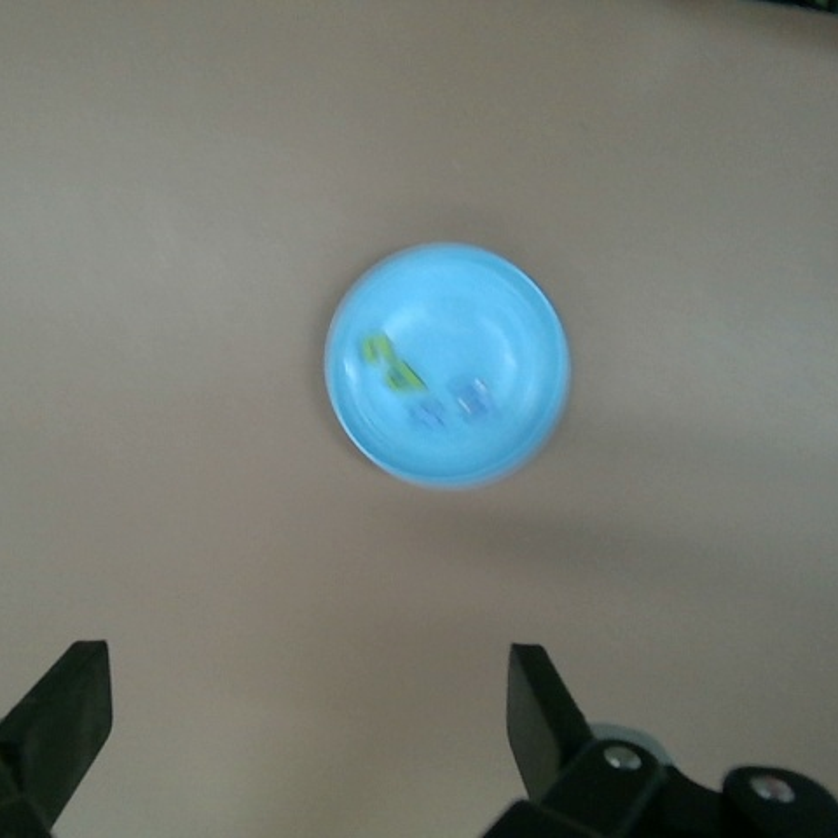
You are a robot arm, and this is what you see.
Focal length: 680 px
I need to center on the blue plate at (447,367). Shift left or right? right
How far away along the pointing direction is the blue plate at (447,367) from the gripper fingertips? 43.2 cm
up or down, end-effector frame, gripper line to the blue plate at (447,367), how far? up 7.6 cm
